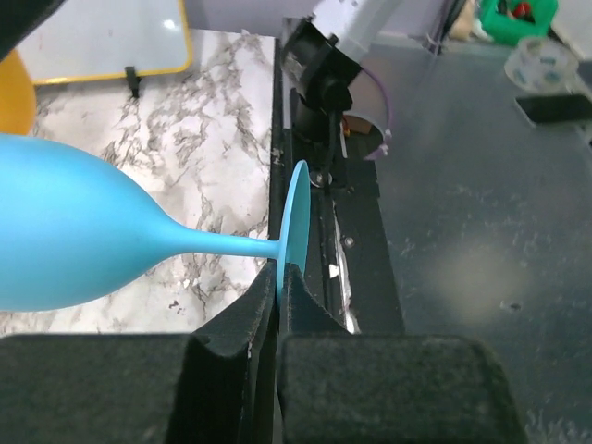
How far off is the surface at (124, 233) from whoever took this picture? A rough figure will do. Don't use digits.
Fourteen centimetres.

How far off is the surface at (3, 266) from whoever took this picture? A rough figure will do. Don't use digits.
Thirteen centimetres.

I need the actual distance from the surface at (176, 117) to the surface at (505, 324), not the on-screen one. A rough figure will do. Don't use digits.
Fifty centimetres.

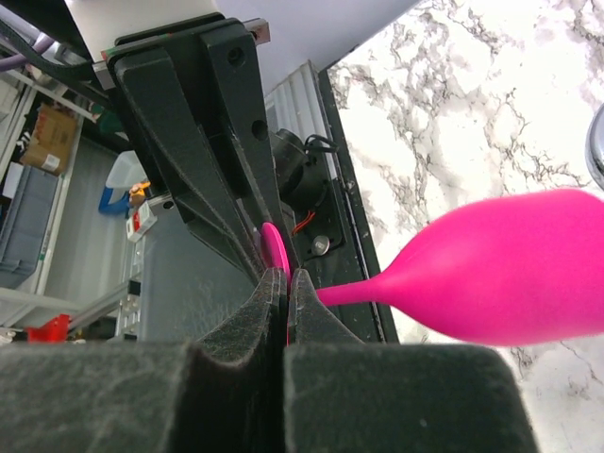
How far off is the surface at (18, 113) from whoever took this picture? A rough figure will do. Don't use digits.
Two hundred two centimetres.

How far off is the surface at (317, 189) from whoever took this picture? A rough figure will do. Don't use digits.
Fifty-three centimetres.

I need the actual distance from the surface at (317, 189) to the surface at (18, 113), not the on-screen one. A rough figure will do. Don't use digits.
Two hundred twenty-six centimetres.

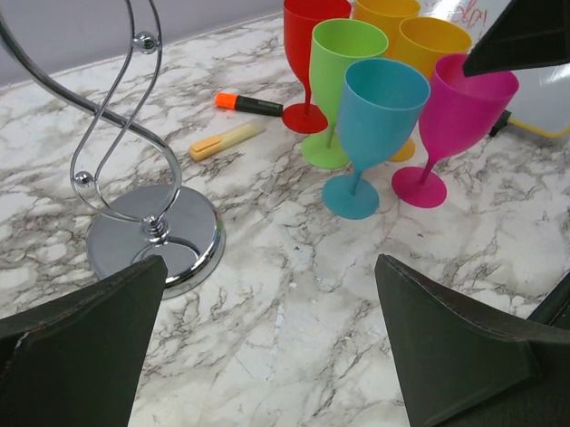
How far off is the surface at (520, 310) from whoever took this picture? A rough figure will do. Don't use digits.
Thirty-eight centimetres.

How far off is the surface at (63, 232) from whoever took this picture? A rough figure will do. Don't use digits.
Forty centimetres.

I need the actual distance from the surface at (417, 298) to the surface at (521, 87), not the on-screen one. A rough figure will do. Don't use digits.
Fifty-eight centimetres.

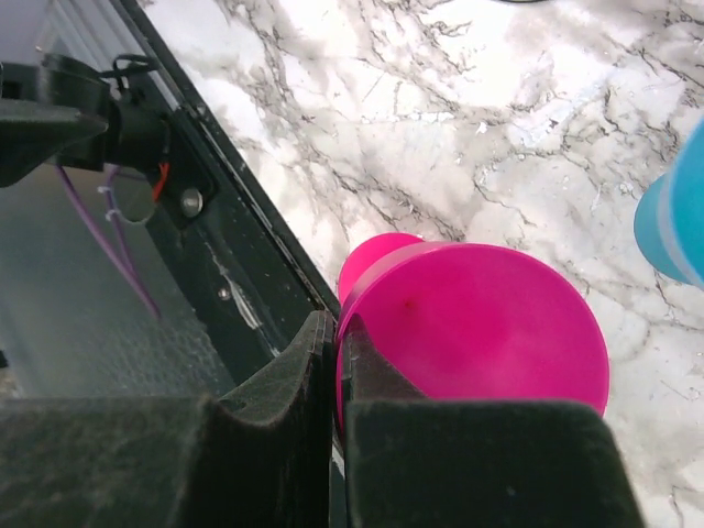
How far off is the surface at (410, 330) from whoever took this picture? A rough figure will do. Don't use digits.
Seventeen centimetres.

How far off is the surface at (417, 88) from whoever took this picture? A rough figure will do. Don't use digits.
Thirty-three centimetres.

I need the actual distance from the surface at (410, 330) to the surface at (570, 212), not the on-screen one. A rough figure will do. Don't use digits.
Eighteen centimetres.

